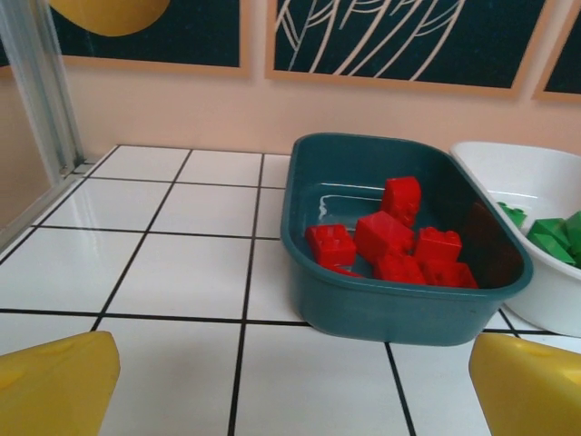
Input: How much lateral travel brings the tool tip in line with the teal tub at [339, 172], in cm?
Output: I need to move sideways to line up with the teal tub at [339, 172], and the move is 5.5 centimetres to the right.
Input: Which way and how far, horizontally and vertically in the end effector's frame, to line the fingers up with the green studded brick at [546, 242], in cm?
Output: The sideways and vertical offset from the gripper's axis to the green studded brick at [546, 242] is 22.1 centimetres to the right and 8.3 centimetres down.
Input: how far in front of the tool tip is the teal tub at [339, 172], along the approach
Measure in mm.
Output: Only counting the approach direction, the teal tub at [339, 172] is forward of the fingertip plane by 326 millimetres.
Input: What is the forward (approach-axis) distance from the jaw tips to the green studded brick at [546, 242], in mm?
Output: Projected onto the approach axis, the distance from the fingertips to the green studded brick at [546, 242] comes to 201 millimetres.
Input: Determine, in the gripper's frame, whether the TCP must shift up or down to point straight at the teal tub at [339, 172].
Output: In the gripper's frame, pointing straight at the teal tub at [339, 172] requires the gripper to move down.
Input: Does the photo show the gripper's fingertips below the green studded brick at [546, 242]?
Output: Yes.
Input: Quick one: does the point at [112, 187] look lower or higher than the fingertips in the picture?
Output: In the picture, the point at [112, 187] appears higher than the fingertips.
